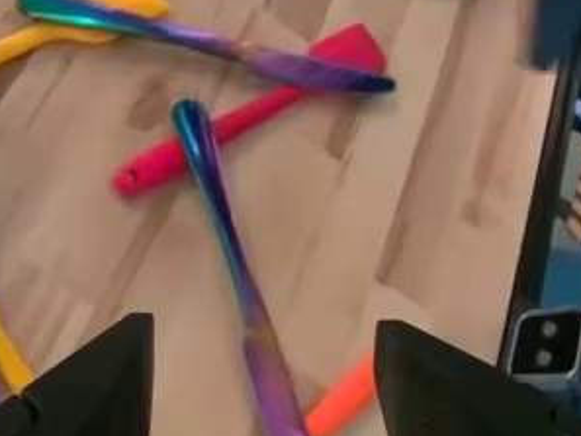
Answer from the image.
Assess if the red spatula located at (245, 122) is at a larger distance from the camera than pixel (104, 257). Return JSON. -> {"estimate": true}
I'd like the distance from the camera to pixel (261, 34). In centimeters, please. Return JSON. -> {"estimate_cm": 38.4}
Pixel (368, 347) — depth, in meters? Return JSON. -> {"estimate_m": 0.352}
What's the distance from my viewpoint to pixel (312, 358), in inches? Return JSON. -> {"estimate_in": 13.1}
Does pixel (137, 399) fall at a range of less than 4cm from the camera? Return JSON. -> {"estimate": false}
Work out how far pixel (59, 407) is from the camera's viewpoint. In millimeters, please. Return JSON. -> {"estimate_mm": 67}
